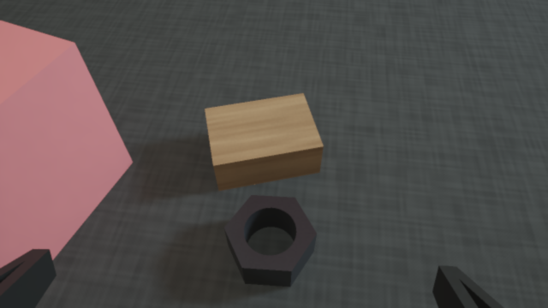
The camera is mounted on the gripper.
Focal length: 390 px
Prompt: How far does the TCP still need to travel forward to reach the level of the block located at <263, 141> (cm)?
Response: Roughly 5.1 centimetres.

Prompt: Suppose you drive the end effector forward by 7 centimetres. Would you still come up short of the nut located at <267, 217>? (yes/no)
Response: No.

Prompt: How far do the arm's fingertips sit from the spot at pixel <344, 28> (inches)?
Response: Roughly 6.1 inches.

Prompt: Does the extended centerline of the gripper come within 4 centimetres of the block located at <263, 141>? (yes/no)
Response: Yes.

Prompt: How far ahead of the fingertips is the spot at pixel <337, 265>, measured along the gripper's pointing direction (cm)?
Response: Roughly 2.4 centimetres.

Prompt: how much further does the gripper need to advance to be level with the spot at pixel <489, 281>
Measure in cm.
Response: Roughly 2.0 centimetres.

